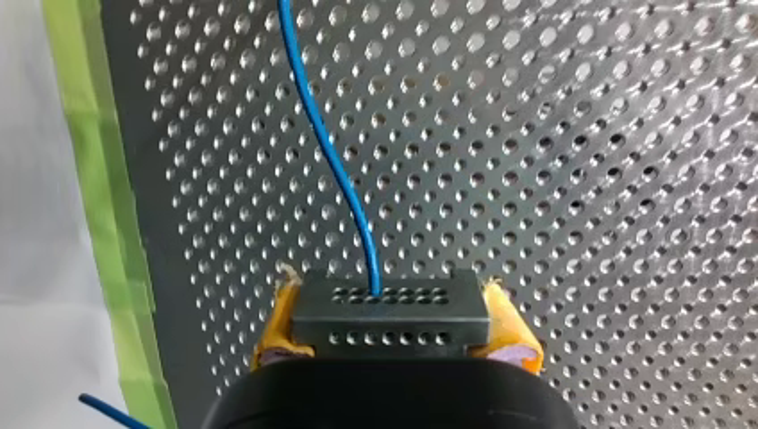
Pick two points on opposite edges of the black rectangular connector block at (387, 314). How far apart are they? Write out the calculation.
Real span: about 4.0 cm
Edge pixels: (294, 314), (487, 314)
Span in pixels = 487 - 294 = 193 px
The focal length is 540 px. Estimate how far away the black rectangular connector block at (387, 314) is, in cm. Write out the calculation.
Depth = focal length * real span / span in pixels = 540 * 4.0 / 193 = 11.2 cm
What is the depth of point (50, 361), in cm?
47.0
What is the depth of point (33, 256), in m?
0.43
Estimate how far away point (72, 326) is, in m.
0.45
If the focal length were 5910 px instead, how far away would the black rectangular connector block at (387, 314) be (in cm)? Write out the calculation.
Depth = focal length * real span / span in pixels = 5910 * 4.0 / 193 = 122.5 cm
